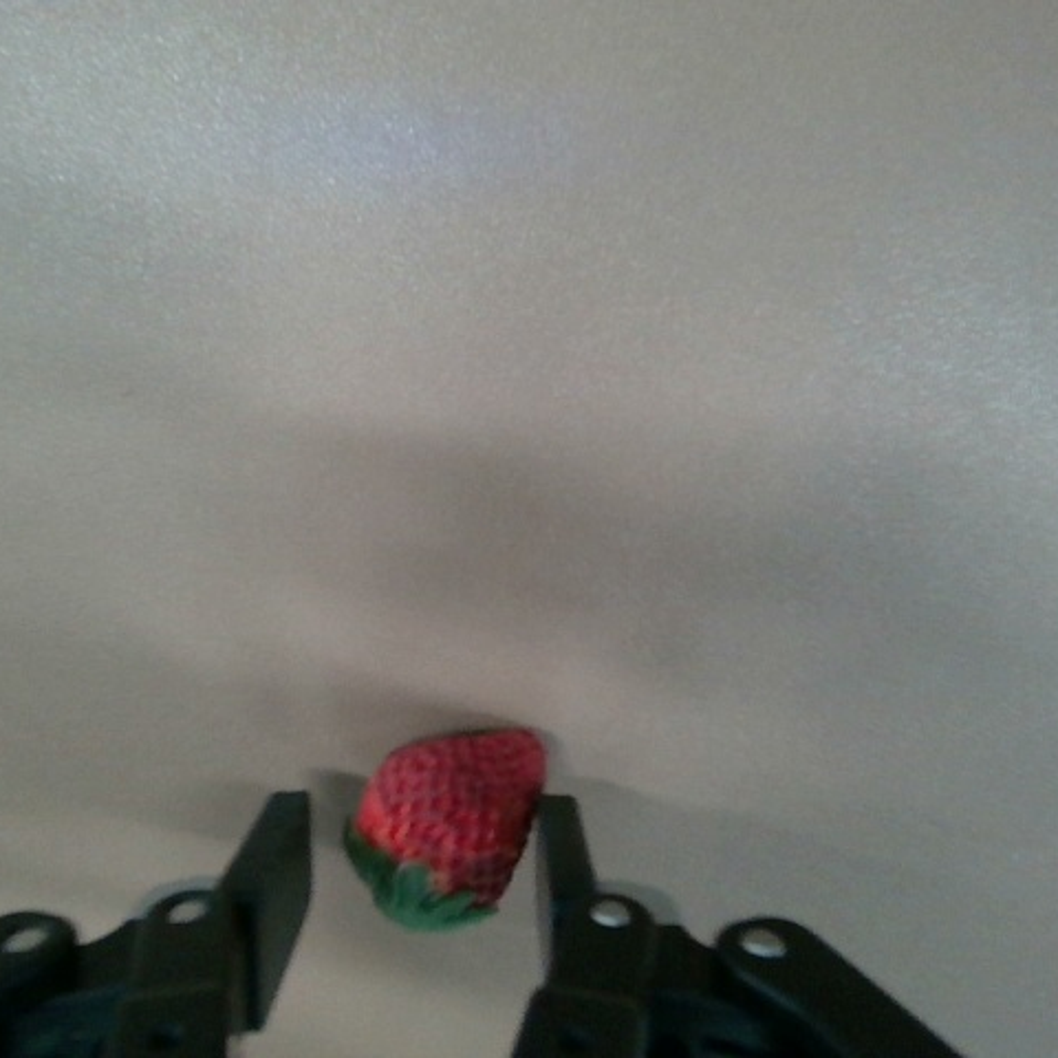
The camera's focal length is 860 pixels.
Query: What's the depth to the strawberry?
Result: 5.4 inches
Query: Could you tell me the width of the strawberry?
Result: 1.1 inches
